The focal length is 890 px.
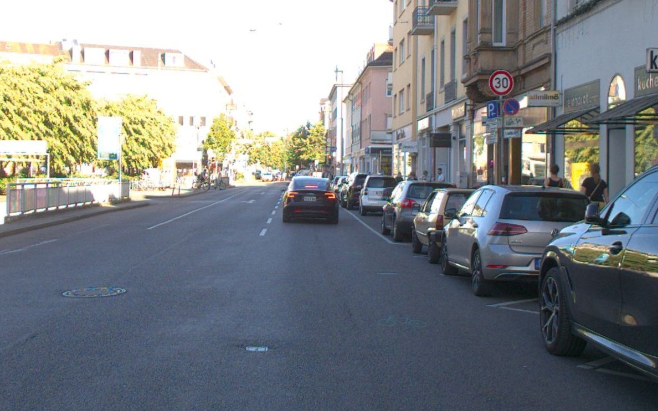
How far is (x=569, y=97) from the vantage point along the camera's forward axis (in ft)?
75.6

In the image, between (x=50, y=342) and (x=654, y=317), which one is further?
(x=50, y=342)

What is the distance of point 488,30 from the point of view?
2851 centimetres

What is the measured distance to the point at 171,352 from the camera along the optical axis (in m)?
7.46

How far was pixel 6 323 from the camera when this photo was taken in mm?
8682

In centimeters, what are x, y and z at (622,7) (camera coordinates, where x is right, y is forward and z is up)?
(628, 1936, 405)

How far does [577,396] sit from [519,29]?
23.0 meters

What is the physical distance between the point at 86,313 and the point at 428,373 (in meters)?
4.18

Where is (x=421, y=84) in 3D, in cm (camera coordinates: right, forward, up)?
(516, 5012, 644)

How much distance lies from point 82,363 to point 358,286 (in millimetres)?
5727

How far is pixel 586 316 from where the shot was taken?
24.0 feet

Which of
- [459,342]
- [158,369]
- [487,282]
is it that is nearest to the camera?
[158,369]

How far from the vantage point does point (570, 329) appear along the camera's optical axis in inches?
311

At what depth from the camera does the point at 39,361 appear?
6.98 m

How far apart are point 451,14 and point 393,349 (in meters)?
34.0

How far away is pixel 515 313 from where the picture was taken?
10.3 metres

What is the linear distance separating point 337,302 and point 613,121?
11372mm

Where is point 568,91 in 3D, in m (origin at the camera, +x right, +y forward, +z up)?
(6.13, 23.15, 2.79)

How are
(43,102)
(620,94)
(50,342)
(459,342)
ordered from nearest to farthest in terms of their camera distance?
(50,342) < (459,342) < (620,94) < (43,102)

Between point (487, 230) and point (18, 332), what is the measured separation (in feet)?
20.4

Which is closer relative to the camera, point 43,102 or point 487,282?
point 487,282

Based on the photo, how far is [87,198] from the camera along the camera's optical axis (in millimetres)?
35472
